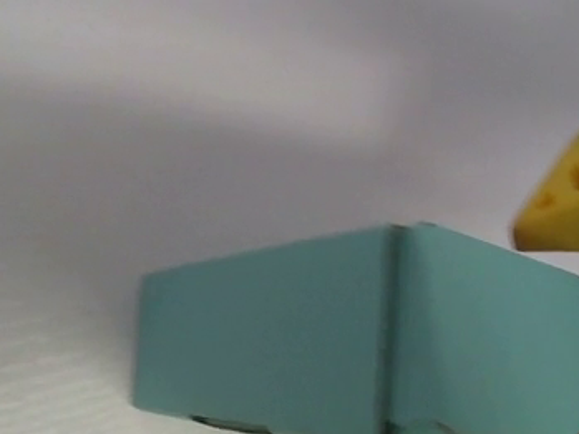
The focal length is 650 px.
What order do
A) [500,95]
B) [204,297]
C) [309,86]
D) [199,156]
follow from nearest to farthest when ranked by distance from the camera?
[204,297] → [199,156] → [309,86] → [500,95]

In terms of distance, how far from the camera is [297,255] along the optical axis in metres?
0.138

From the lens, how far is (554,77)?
38.8 cm

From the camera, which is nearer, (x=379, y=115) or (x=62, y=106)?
(x=62, y=106)

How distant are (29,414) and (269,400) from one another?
7.5cm

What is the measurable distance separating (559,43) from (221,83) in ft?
0.828

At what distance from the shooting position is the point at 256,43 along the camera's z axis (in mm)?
244

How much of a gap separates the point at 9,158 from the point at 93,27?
52mm

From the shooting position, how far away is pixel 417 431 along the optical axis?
11.2 centimetres

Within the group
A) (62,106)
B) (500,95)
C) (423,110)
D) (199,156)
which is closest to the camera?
(62,106)

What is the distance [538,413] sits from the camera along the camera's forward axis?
0.131m

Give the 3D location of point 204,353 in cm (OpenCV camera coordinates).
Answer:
(-2.1, 3.4, 16.0)

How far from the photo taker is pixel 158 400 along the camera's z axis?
0.177 metres

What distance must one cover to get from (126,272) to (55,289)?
2.3cm

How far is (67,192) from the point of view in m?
0.186

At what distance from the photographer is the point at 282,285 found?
5.53 inches

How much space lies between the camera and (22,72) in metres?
0.182

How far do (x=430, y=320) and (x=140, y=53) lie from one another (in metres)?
0.139

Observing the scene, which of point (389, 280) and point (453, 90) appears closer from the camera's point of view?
point (389, 280)

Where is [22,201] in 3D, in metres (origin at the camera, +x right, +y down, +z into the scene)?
(-0.076, -0.005, 0.177)

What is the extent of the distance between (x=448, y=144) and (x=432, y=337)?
209 millimetres

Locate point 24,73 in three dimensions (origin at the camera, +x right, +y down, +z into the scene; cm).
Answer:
(-7.7, -4.2, 18.3)

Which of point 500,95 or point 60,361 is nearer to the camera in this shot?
point 60,361
